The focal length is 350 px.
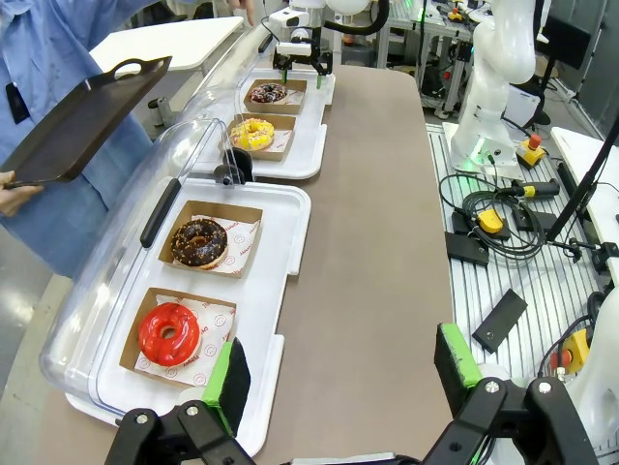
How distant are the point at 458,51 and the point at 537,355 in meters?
2.141

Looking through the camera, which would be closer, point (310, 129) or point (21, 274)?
point (310, 129)

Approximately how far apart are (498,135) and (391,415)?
81.1 centimetres

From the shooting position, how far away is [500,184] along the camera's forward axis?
880 mm

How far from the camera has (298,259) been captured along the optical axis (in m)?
0.530

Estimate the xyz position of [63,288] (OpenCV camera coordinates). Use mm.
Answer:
(-1264, 262, 1481)

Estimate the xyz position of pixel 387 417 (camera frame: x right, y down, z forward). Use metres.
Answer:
(0.103, 0.234, 0.409)

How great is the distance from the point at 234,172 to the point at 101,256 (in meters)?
0.307

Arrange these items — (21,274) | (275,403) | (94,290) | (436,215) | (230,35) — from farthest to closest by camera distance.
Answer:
1. (21,274)
2. (230,35)
3. (436,215)
4. (275,403)
5. (94,290)

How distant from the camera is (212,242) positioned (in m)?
0.538

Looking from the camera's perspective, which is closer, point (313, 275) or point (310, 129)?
point (313, 275)

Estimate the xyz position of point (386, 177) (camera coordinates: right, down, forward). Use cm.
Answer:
(15.5, -11.8, 68.0)

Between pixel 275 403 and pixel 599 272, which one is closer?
pixel 275 403

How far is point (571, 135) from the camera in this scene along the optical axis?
0.956 m

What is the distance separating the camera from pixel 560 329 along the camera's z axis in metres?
0.615

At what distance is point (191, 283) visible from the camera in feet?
1.718

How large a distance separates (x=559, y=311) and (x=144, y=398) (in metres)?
0.832

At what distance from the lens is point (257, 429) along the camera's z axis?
37.6 centimetres

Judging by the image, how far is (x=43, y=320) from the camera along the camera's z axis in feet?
4.498

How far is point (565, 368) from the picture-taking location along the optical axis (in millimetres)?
525

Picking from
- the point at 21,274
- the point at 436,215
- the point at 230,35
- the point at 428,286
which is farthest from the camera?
the point at 21,274

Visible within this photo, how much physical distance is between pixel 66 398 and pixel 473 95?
1.108 meters

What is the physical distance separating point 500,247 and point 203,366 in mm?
661
